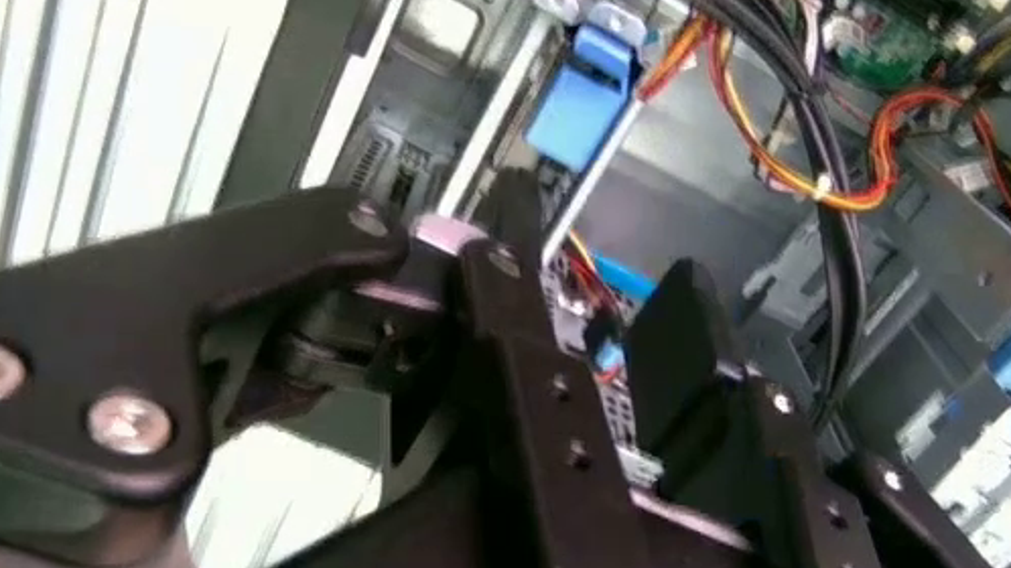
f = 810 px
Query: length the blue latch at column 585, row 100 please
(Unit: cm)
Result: Around 4.0 centimetres
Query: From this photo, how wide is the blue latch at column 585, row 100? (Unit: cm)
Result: Around 2.3 centimetres
